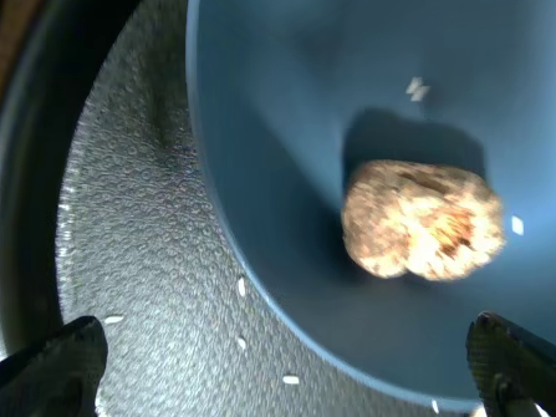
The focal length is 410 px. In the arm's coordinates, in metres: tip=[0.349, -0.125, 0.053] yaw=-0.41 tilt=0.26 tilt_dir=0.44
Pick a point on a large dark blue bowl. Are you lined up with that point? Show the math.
Large dark blue bowl: pixel (542, 49)
Spot straight below the gripper: (275, 305)
Error right in the image ~ 0.102 m
Error up in the image ~ 0.072 m
Image right, in the arm's axes = (cos(yaw), sin(yaw)) = (cos(-0.41), sin(-0.41)) = (0.917, -0.399)
Image up, in the arm's axes = (-sin(yaw), cos(yaw)) = (0.399, 0.917)
Move = error right * image right + error up * image up = 0.102 * (0.917, -0.399) + 0.072 * (0.399, 0.917) = (0.122, 0.025) m
New position = tip + move = (0.349, -0.125) + (0.122, 0.025) = (0.471, -0.100) m
Length of the move = sqrt(0.122**2 + 0.025**2) = 0.125 m
Lined up (within 0.02 m)? 0.125 >= 0.02, so no
